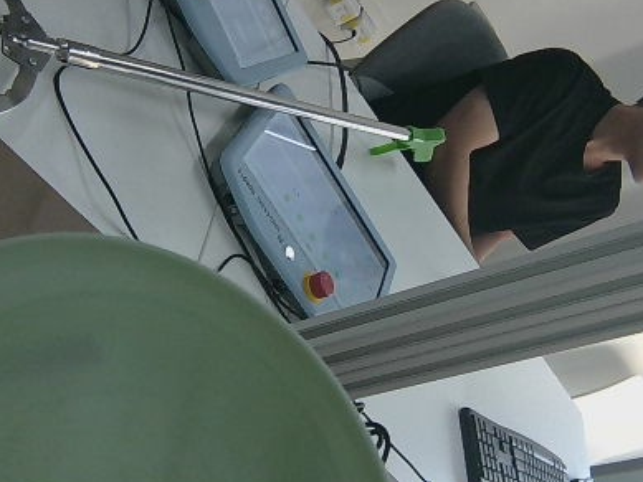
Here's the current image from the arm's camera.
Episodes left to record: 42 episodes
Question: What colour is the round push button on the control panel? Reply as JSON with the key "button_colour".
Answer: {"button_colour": "red"}

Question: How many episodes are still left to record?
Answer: There are 42 episodes left to record.

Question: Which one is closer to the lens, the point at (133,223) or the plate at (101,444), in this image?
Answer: The plate at (101,444)

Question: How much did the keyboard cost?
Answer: I can't tell what the keyboard cost from a photo.

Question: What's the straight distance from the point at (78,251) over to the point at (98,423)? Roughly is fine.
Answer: Approx. 2 inches

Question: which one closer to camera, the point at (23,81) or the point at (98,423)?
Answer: The point at (98,423)

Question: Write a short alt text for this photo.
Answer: A tilted view of a white desk with control panels, cables and a metal rod, with a person in a black T-shirt sitting beside it.

